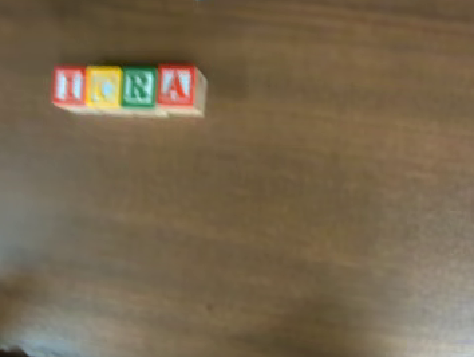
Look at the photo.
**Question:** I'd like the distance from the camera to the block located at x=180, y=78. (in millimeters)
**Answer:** Roughly 330 millimeters.

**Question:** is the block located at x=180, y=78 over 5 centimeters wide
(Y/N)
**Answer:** N

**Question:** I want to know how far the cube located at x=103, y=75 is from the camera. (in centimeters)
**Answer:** I'd say 34 centimeters.

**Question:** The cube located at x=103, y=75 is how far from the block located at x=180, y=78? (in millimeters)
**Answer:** approx 64 millimeters

